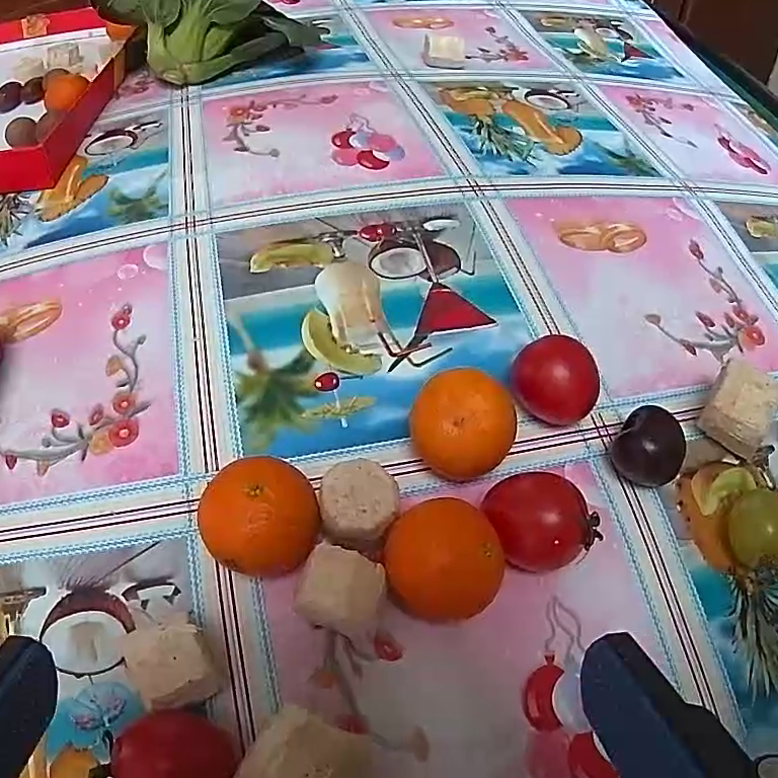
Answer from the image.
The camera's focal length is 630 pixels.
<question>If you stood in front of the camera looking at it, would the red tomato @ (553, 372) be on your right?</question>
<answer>No.</answer>
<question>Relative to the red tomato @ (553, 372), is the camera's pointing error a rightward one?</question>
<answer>No.</answer>
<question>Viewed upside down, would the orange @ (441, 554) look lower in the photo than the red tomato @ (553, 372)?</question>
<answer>No.</answer>
